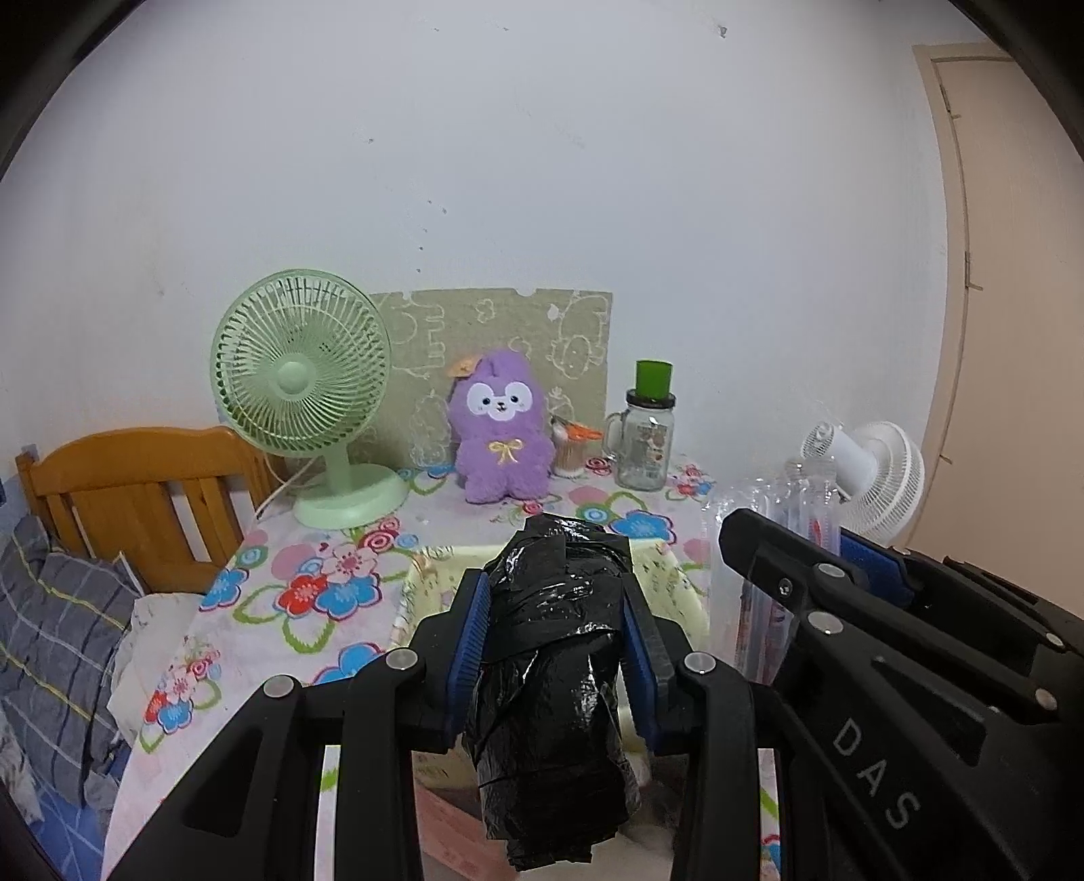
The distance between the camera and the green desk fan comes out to 36.2cm.
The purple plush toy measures 12.3cm across.
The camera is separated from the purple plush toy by 56.1cm.
